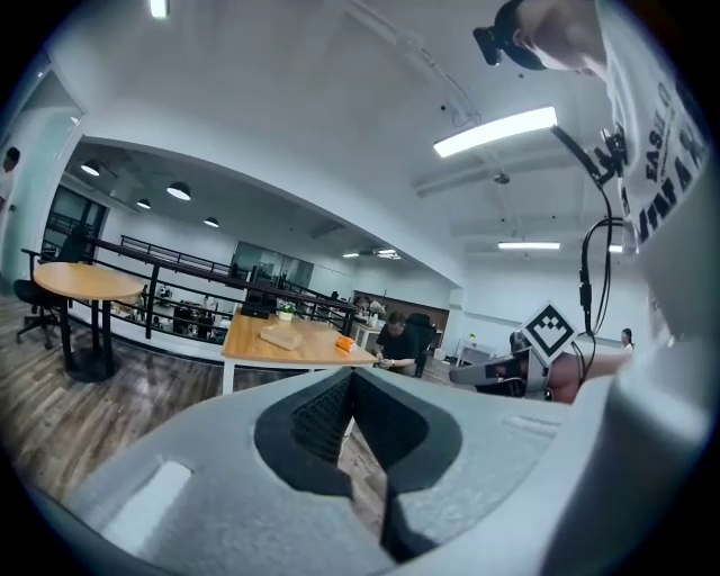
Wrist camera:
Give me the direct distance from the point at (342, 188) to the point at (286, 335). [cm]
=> around 211.1cm
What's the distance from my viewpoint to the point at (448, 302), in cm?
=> around 492.2cm
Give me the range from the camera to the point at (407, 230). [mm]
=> around 3030mm
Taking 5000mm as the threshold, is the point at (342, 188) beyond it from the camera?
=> no
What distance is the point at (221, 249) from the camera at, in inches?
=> around 202.8in
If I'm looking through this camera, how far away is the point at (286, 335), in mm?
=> around 1047mm
